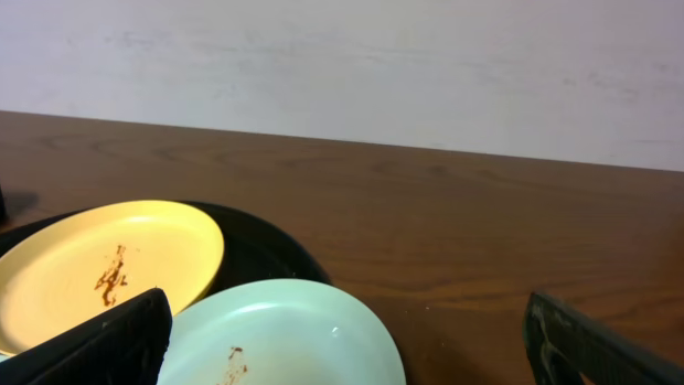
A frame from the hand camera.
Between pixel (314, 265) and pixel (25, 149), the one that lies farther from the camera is pixel (25, 149).
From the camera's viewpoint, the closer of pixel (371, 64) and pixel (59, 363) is pixel (59, 363).
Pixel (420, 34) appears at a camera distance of 52.8 cm.
